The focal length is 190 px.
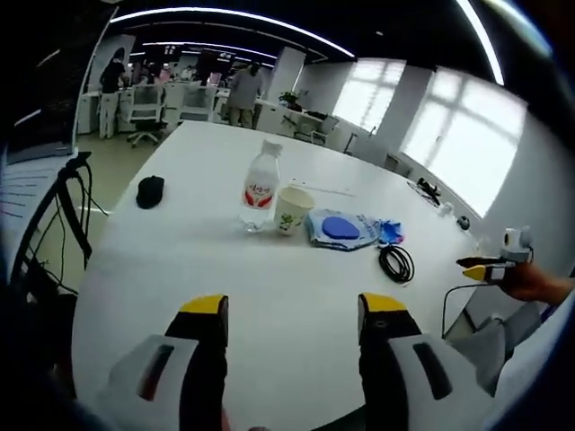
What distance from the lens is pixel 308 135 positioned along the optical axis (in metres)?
3.266

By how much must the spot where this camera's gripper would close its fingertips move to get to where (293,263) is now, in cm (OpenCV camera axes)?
(0.3, 3.9, 20.9)

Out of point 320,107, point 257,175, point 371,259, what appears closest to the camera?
point 257,175

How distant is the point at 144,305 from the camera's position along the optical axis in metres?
0.172

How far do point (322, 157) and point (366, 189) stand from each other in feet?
0.999

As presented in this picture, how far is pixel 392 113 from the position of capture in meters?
2.698

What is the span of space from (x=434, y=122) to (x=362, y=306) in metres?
3.156

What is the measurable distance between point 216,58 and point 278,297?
10.512ft

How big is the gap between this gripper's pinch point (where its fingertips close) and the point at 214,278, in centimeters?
18.0

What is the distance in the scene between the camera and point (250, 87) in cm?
211.3

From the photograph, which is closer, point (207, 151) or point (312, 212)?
point (312, 212)

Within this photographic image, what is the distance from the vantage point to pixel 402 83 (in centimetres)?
238.2

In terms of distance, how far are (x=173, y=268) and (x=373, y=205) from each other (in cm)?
67.9

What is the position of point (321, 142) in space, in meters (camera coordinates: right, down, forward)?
(0.498, -1.254, 3.153)

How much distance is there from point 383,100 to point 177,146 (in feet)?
12.342

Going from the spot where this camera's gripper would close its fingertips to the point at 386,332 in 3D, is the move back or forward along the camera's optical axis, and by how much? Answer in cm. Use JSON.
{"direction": "back", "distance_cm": 6.1}

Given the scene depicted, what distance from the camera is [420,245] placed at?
22.52 inches

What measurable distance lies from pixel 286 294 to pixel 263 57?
21.896ft

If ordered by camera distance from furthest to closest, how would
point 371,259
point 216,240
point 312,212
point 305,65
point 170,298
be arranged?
1. point 305,65
2. point 312,212
3. point 371,259
4. point 216,240
5. point 170,298

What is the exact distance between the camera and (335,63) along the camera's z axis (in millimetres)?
4089

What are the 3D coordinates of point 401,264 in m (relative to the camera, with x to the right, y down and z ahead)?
(0.284, 0.134, 0.428)

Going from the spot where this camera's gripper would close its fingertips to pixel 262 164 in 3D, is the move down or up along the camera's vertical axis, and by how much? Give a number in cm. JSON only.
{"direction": "up", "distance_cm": 12.6}

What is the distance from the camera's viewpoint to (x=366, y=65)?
125.22 inches

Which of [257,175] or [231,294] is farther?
[257,175]

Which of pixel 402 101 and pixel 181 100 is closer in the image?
pixel 181 100

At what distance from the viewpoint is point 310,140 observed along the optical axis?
3250 mm

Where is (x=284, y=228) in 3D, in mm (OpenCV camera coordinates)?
(-17, 29, 371)
